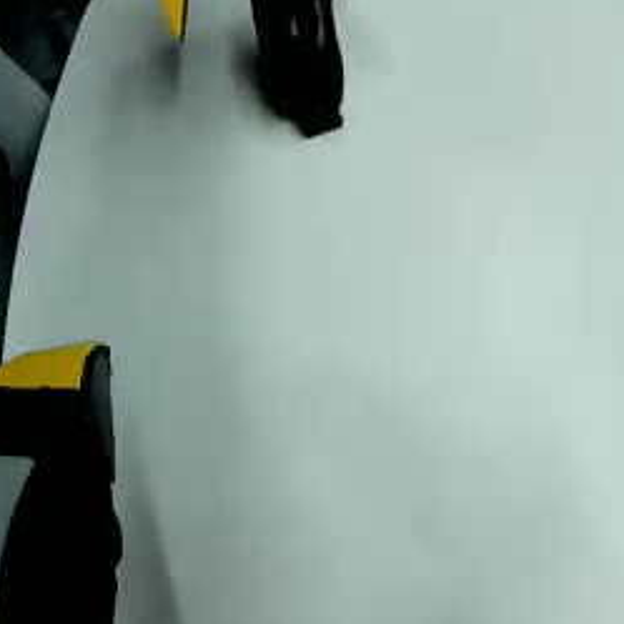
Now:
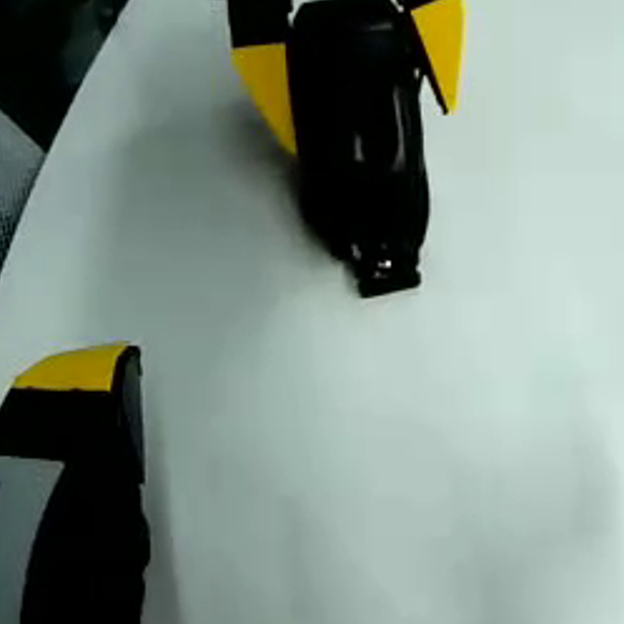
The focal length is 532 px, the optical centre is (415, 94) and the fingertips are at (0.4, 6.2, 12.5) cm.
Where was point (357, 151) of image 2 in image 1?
[293, 29]
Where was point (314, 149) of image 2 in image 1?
[268, 37]
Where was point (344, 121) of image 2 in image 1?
[285, 8]
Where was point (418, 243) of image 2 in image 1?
[339, 97]
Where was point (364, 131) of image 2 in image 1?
[298, 15]
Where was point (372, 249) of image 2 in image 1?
[309, 105]
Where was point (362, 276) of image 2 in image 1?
[303, 124]
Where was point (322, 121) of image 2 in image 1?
[272, 13]
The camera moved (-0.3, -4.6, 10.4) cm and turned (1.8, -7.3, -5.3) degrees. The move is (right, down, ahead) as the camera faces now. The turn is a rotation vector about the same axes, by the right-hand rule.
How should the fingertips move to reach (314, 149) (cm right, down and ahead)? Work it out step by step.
In image 1: (268, 37)
Lens distortion: small
Corrected for the turn = (268, 37) rotated by (-1.8, 7.3, 5.3) degrees = (344, 45)
Parallax in y = 45 - 149 = -104 px
Pixels from centre = 45 - 94 = -49 px
Depth = (focal length * move down - pixels from centre * move ahead) / parallax = (532 * (-4.6) - (-49) * 10.4) / (-104) = (-2447.2 - (-509.6)) / (-104) = -1937.6 / (-104) = 18.6 cm
Right of the camera = (x - centre x) * depth / focal length = (314 - 415) * 18.6 / 532 = -3.5 cm
Down from the camera = (y - centre y) * depth / focal length = (149 - 94) * 18.6 / 532 = 1.9 cm
From the fingertips = (right, down, depth) - fingertips = (-3.5, 1.9, 18.6) - (0.4, 6.2, 12.5) = (-3.9, -4.3, 6.1) cm
Would the fingertips close on that exact spot? no
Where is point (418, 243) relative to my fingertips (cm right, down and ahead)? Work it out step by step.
In image 1: (339, 97)
Lens distortion: small
Corrected for the turn = (339, 97) rotated by (-1.8, 7.3, 5.3) degrees = (406, 110)
Parallax in y = 110 - 243 = -133 px
Pixels from centre = 110 - 94 = 16 px
Depth = (focal length * move down - pixels from centre * move ahead) / parallax = (532 * (-4.6) - 16 * 10.4) / (-133) = (-2447.2 - 166.4) / (-133) = -2613.6 / (-133) = 19.7 cm
Right of the camera ~ 0.1 cm
Down from the camera ~ 5.7 cm
From the fingertips = (right, down, depth) - fingertips = (0.1, 5.7, 19.7) - (0.4, 6.2, 12.5) = (-0.3, -0.5, 7.2) cm
Would the fingertips close on that exact spot? no
